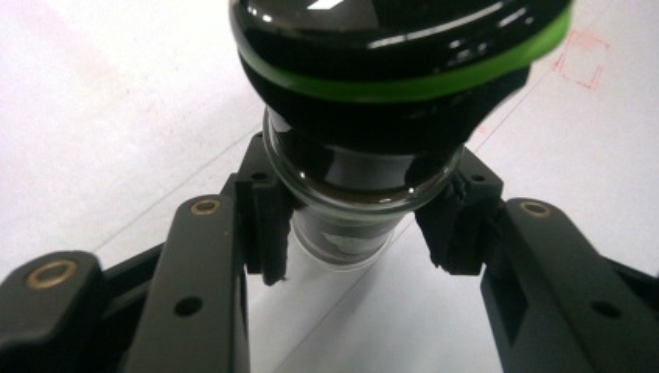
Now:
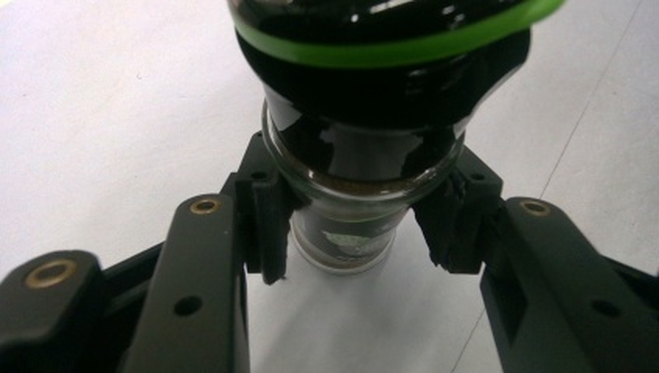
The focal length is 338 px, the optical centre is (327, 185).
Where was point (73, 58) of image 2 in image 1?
out of view
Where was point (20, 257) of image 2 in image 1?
out of view
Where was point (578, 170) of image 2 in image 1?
out of view
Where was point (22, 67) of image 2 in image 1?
out of view
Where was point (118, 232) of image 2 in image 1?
out of view
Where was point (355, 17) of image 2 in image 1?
moved
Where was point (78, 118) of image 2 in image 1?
out of view
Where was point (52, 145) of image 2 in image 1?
out of view
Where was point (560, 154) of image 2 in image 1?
out of view
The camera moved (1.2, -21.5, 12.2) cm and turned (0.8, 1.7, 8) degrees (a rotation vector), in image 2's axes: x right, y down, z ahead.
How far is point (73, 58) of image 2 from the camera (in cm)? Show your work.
In image 1: out of view, so can't triangulate
Depth ≈ 17.4 cm
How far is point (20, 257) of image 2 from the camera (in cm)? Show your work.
In image 1: out of view, so can't triangulate
Depth ≈ 13.1 cm
